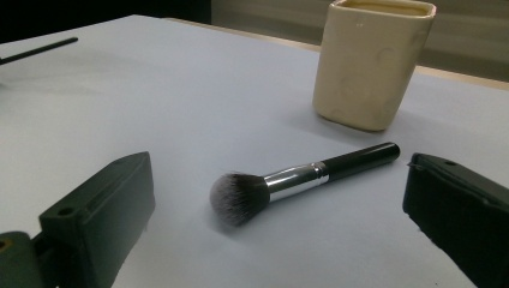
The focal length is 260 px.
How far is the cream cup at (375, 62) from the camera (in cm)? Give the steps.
Actual span ~ 8.0 cm
Opposite edges: (320, 51), (413, 70)
Span in pixels = sqrt((413 - 320)**2 + (70 - 51)**2) = 95 px
Depth = focal length * actual span / span in pixels = 260 * 8.0 / 95 = 21.9 cm
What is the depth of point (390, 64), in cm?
21.3
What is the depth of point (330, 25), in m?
0.23
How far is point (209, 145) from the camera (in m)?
0.24
